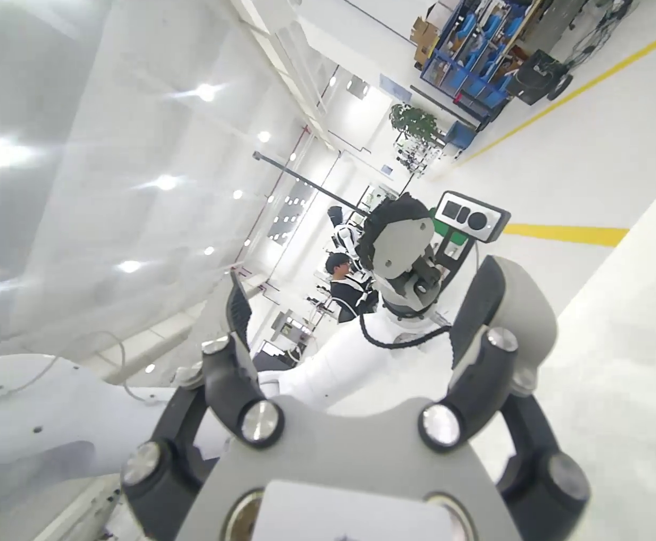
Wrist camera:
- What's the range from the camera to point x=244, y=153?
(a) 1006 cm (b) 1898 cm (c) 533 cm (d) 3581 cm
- c
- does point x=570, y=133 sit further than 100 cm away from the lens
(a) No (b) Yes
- b
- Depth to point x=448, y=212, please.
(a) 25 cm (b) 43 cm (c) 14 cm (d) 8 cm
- a
